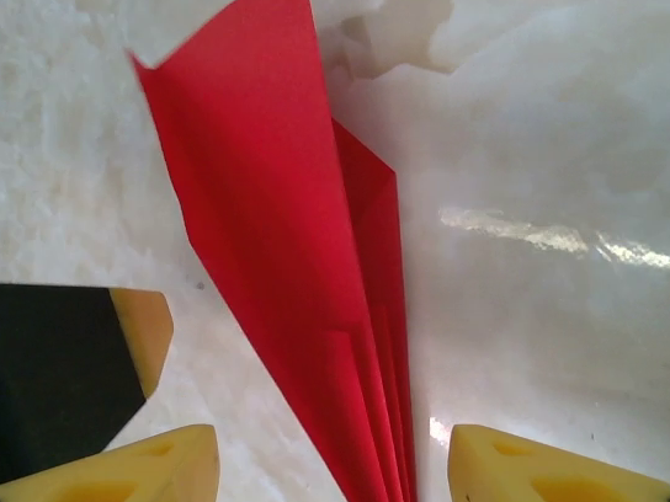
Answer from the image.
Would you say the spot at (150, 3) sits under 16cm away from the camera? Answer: no
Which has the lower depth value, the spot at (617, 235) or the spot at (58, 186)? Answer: the spot at (617, 235)
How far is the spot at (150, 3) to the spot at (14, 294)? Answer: 18.4cm
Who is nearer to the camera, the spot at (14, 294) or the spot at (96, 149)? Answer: the spot at (14, 294)
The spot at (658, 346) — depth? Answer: 10.5cm
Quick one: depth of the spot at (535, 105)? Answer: 12.3cm
